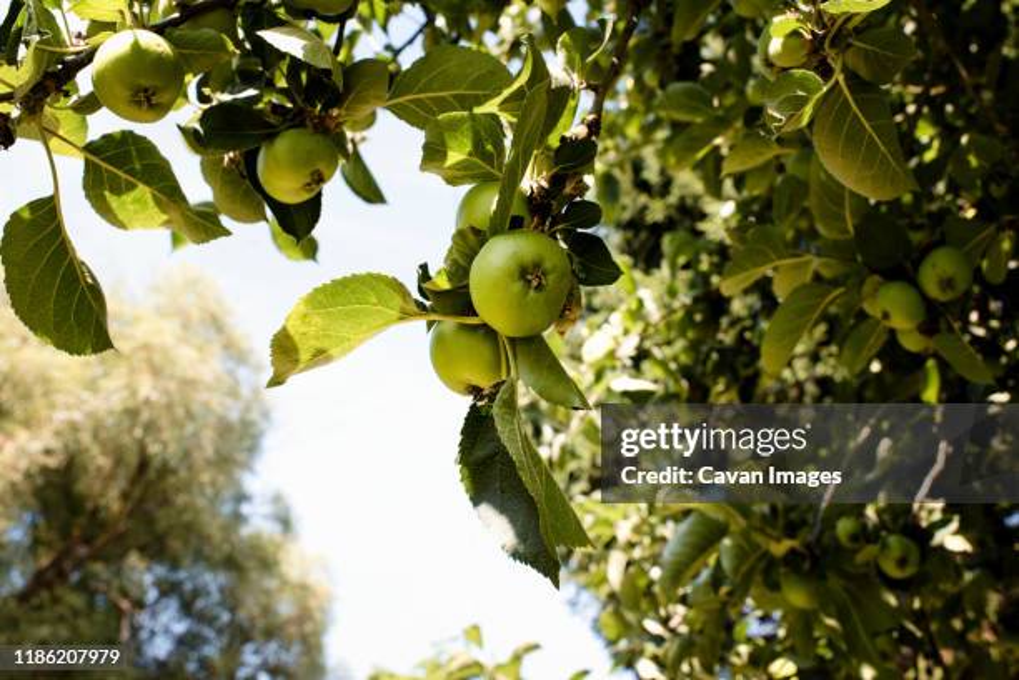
The breadth of the green apple at <520, 282> is about 5.2 cm.
The estimated length of the green leaf at <502, 495> is 9.9 cm.
Between the green leaf at <502, 495> and the apple cluster at <500, 294>, the distance is 11.6 cm.
The physical length of the apple cluster at <500, 294> comes to roughly 10.2 cm.
